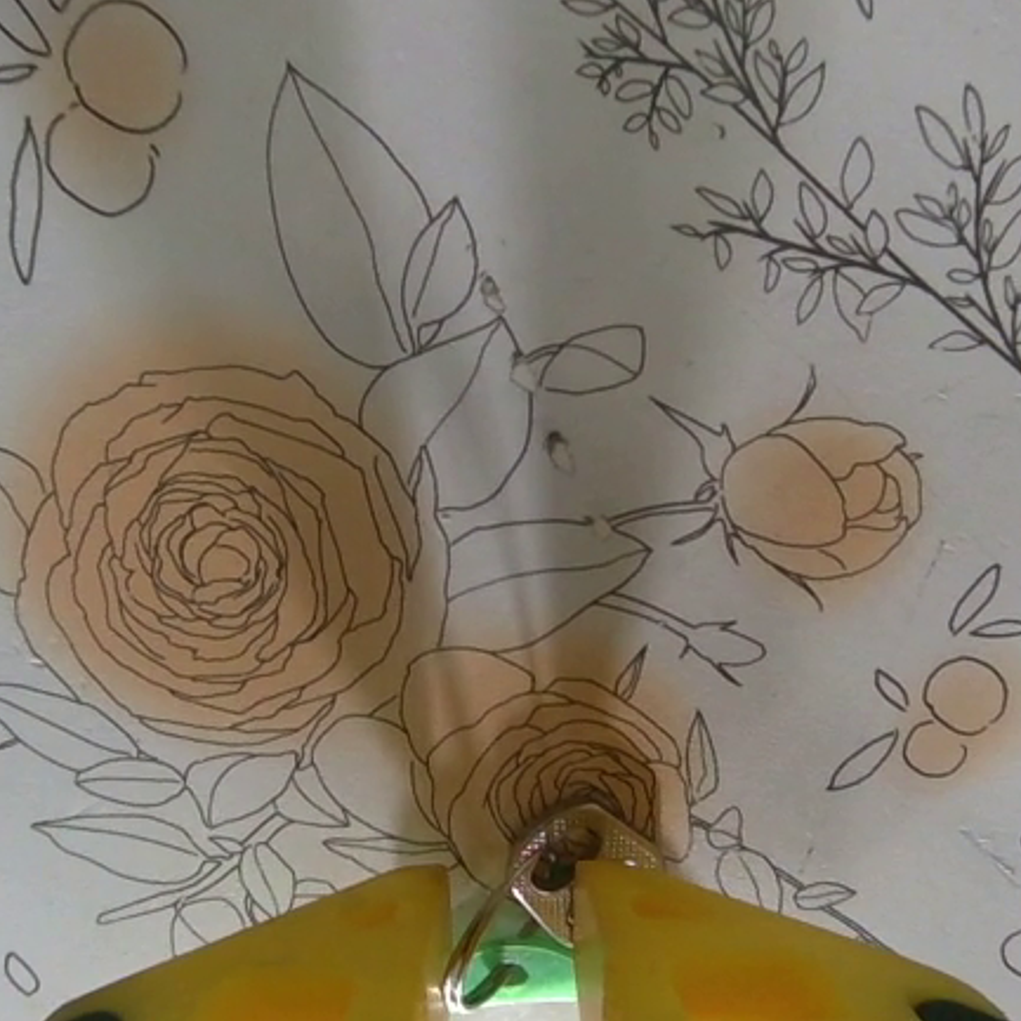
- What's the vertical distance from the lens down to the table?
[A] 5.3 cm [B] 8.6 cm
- B
